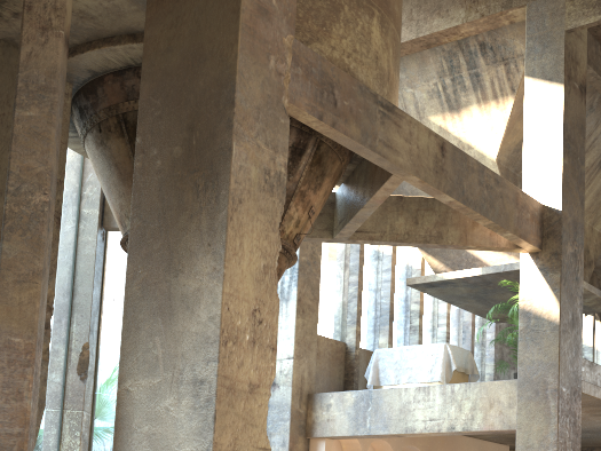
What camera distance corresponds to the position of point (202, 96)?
8105 mm

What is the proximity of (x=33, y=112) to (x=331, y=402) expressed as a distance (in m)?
8.57

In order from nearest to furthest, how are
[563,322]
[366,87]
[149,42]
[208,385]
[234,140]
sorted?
[208,385]
[234,140]
[149,42]
[366,87]
[563,322]

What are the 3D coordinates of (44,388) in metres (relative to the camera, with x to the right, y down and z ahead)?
(-2.60, 1.65, 10.26)

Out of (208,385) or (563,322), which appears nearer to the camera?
(208,385)

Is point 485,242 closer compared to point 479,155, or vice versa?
point 485,242

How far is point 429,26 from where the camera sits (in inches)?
629

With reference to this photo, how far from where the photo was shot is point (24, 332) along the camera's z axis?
7.78m

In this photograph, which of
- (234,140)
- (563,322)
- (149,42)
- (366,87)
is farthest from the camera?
(563,322)

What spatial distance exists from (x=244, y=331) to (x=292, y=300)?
28.8 feet

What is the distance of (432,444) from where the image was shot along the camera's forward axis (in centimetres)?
1803

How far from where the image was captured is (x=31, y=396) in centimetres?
766

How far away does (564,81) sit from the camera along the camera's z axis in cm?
1414

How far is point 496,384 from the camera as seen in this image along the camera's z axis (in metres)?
13.9

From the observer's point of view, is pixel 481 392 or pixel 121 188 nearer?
pixel 121 188

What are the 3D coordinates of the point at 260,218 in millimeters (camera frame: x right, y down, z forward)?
(-301, -46, 7849)

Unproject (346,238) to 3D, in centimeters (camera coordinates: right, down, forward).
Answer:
(61, 18, 1361)

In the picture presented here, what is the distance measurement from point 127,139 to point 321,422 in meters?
6.50

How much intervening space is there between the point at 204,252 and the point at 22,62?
220 centimetres

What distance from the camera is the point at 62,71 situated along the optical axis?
28.1ft

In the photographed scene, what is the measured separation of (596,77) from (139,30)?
8059mm

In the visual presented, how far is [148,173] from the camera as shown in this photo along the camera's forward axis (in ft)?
27.2

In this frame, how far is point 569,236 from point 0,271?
27.1 ft
